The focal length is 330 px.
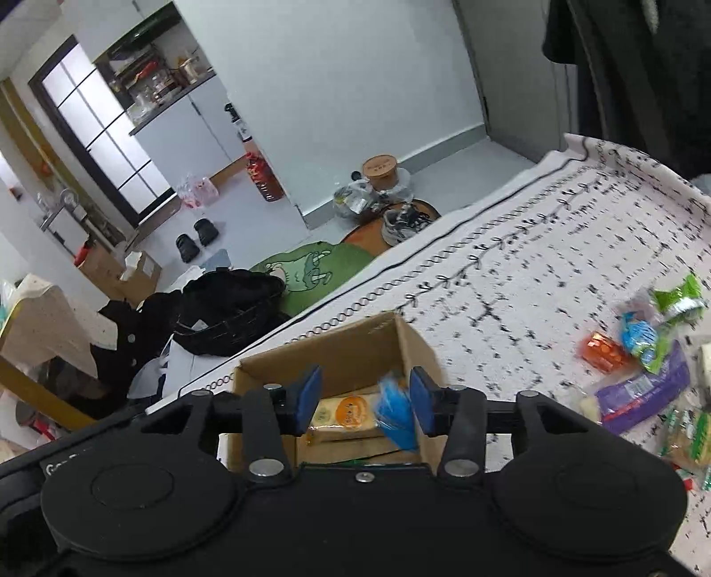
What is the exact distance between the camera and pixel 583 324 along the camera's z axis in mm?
259

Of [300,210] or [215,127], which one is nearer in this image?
[300,210]

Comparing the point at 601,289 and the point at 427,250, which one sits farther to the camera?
the point at 427,250

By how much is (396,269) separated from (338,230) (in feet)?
3.003

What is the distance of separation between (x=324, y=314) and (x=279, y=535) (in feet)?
1.174

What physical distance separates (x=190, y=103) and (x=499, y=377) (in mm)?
2381

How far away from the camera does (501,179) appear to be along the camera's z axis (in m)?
1.140

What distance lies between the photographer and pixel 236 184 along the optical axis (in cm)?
203.6

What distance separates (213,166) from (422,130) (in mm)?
1608

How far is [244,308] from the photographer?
100.6 centimetres

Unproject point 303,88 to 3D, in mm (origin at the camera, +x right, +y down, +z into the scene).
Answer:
(-217, -724, 1006)

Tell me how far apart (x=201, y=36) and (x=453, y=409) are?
4.023ft

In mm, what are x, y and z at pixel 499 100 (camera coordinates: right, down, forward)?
(551, -784, 1110)

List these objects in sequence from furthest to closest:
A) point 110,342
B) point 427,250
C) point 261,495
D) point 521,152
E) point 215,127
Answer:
point 215,127 → point 521,152 → point 110,342 → point 427,250 → point 261,495

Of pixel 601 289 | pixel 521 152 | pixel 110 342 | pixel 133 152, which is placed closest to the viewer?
pixel 601 289

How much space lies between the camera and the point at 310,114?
3.551ft

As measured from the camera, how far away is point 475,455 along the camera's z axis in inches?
2.40

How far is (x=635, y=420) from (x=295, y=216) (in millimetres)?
1457

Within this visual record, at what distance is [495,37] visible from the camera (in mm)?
862

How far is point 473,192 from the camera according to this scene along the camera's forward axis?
1148mm

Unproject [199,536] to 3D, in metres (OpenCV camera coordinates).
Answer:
(-0.025, 0.037, 0.035)

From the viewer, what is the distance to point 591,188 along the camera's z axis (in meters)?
0.333

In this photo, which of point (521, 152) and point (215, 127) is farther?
point (215, 127)
